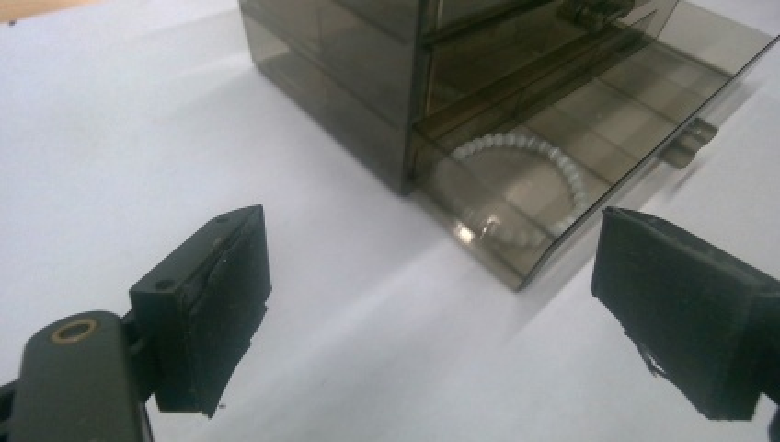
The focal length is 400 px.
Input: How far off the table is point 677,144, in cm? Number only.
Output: 2.1
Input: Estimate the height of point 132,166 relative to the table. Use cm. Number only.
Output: 0.0
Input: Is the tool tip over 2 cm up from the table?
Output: Yes.
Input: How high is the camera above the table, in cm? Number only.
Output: 13.1
